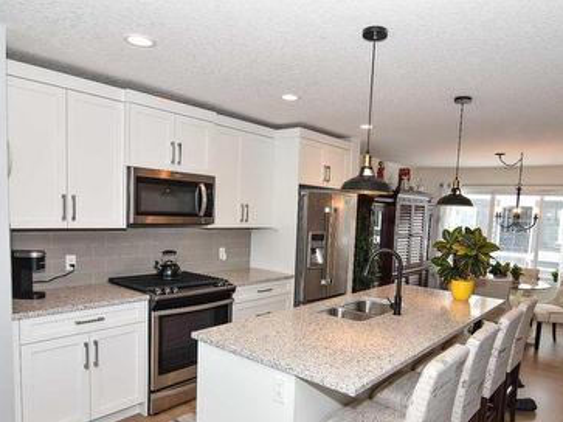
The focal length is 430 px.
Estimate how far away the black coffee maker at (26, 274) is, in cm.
268.4
